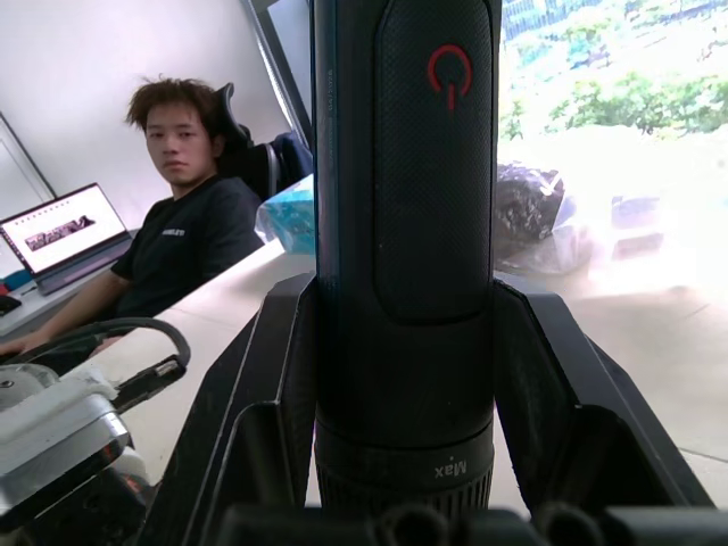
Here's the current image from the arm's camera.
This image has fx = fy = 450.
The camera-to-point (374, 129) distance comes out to 7.4 cm.
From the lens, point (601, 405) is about 5.9 cm away.
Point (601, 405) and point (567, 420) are 0.5 cm apart.
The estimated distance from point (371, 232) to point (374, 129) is 1.7 cm.
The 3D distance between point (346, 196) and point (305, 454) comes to 4.4 cm.
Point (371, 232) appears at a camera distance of 7.8 cm.
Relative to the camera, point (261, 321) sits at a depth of 7.5 cm.
